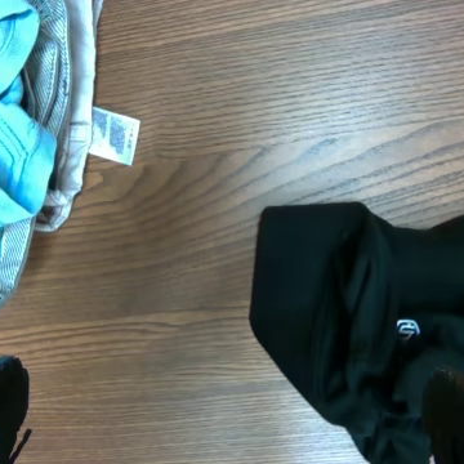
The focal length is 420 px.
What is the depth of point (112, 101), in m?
0.329
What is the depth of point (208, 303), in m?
0.346
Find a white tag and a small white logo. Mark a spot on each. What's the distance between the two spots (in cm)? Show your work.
White tag: pixel (116, 128), depth ≈ 32.8 cm
Small white logo: pixel (409, 329), depth ≈ 27.0 cm
Difference in the image plane ≈ 25.0 cm
Depth difference = 32.8 − 27.0 = 5.8 cm
Straight-line distance = √(difference in the image plane² + depth difference²) = √(25.0² + 5.8²) = 25.7 cm
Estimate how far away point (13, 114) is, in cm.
22.9
